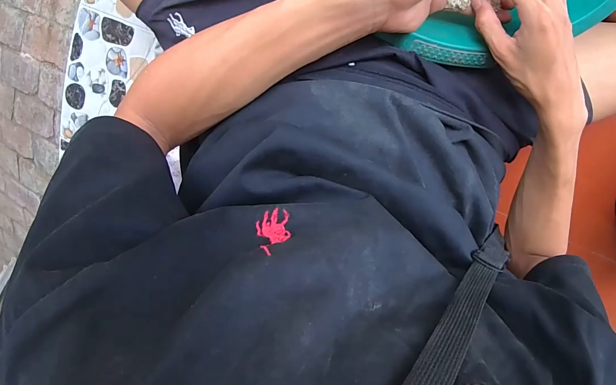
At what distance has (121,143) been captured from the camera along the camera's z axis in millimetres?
220

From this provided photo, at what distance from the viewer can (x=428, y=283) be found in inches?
9.16

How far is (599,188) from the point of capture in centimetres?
46.4

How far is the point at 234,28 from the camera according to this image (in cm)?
23.8

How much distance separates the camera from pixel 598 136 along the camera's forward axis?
422 millimetres

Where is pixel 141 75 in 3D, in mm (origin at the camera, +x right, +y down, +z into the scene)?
(-146, -94, 261)

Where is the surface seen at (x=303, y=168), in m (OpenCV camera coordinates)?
(-0.003, -0.017, 0.253)

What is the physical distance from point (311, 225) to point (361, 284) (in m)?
0.05

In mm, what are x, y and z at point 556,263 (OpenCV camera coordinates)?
(249, 79, 286)

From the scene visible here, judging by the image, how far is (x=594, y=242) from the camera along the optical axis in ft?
1.74

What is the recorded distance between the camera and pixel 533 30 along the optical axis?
0.664ft

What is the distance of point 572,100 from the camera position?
0.22m

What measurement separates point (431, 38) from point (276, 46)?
0.439 ft

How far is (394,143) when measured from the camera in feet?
0.80

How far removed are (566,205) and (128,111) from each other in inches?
16.85
